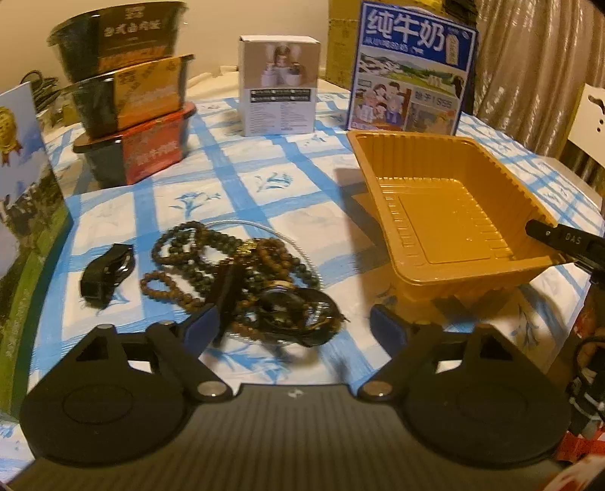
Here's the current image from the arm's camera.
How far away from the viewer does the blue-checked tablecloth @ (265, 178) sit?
roughly 37.6 centimeters
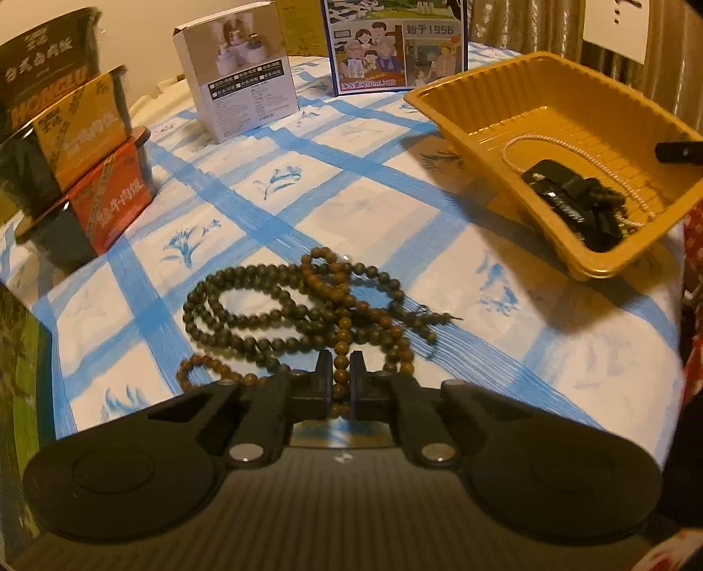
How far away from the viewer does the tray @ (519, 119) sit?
roughly 30.8 centimeters
